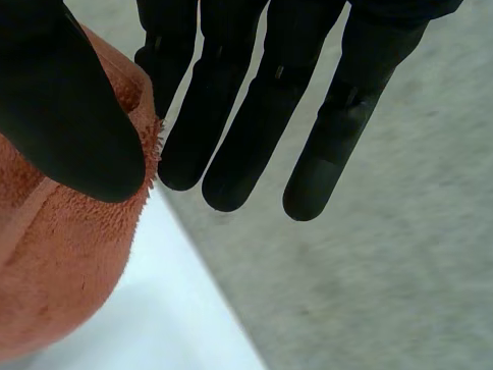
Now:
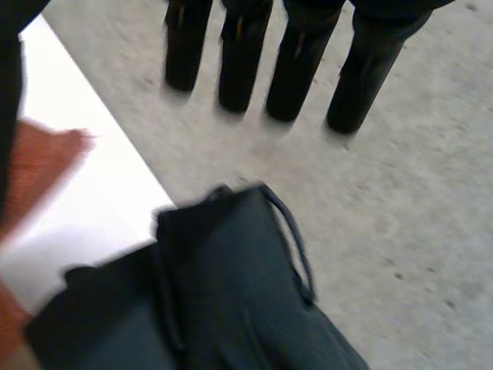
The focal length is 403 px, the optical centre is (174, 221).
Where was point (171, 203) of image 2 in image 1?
[238, 324]
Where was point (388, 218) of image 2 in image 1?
[448, 369]
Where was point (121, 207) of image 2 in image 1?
[198, 350]
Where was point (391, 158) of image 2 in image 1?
[452, 314]
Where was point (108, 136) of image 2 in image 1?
[187, 268]
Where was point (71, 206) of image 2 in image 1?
[161, 368]
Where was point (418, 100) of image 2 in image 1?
[480, 266]
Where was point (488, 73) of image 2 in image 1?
out of view
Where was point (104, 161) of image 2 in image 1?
[184, 302]
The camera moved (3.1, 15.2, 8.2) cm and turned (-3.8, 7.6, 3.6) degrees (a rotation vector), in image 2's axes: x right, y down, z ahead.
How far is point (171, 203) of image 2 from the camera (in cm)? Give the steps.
Match in image 1: (238, 324)
Lens distortion: small
Corrected for the turn = (238, 324) rotated by (3.8, -7.6, -3.6) degrees = (189, 292)
Disparity in y = 292 - 203 = 89 px
Pixels from centre = 292 - 221 = 71 px
Depth = (focal length · move down - pixels from centre · move ahead) / disparity = (403 · 15.2 - 71 · 8.2) / 89 = (6125.6 - 582.2) / 89 = 5543.4 / 89 = 62.3 cm
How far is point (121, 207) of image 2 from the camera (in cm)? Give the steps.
Match in image 1: (198, 350)
Lens distortion: small
Corrected for the turn = (198, 350) rotated by (3.8, -7.6, -3.6) degrees = (152, 321)
Disparity in y = 321 - 207 = 114 px
Pixels from centre = 321 - 221 = 100 px
Depth = (focal length · move down - pixels from centre · move ahead) / disparity = (403 · 15.2 - 100 · 8.2) / 114 = (6125.6 - 820) / 114 = 5305.6 / 114 = 46.5 cm
